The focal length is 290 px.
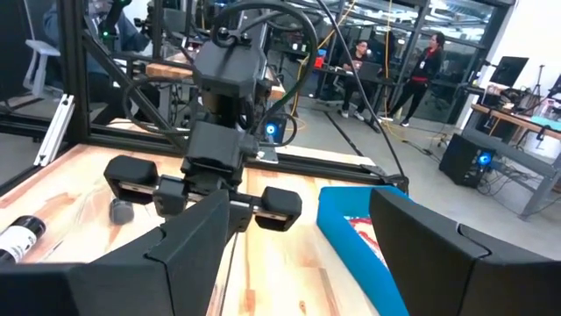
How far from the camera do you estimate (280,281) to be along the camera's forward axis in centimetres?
38.9

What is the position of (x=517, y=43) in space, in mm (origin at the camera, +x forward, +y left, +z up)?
(3928, -3333, 1563)

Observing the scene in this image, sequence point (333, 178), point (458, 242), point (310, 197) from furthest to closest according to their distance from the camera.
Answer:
point (333, 178) → point (310, 197) → point (458, 242)

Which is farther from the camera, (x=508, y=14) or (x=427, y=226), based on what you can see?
(x=508, y=14)

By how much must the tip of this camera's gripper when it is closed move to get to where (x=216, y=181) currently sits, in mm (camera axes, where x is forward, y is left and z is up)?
(165, 71, -6)

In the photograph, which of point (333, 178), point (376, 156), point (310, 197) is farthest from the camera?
point (376, 156)

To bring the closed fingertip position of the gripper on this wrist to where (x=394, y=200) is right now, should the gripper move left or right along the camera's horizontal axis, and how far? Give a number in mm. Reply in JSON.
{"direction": "right", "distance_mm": 26}

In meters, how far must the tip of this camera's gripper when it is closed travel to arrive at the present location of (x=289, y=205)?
0.171

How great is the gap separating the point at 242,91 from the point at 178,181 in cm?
10.4

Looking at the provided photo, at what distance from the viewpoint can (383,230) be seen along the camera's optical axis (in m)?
0.094

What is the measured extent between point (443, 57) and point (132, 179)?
518.2 centimetres

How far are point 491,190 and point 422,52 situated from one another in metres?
2.316

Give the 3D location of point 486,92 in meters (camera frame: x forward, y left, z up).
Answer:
(3.462, -2.557, 0.772)

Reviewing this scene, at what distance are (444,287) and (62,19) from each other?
2.270ft

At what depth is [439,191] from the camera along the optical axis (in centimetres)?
284.0

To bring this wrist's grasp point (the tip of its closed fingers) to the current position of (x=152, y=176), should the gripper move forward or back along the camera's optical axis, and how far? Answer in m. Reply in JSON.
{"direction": "forward", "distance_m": 0.157}

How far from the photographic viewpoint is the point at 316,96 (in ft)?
15.588

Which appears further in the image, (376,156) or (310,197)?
(376,156)

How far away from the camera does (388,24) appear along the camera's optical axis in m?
4.239

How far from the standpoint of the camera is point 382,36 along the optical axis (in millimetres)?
4288

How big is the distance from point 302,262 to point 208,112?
0.274 meters

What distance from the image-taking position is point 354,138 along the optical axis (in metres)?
3.849

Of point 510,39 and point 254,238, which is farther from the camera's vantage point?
point 510,39

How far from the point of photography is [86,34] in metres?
0.537

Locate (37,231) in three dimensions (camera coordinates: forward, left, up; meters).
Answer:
(0.351, 0.303, -0.095)

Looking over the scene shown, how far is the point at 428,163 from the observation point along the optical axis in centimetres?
356.4

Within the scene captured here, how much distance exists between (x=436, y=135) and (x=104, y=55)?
5028mm
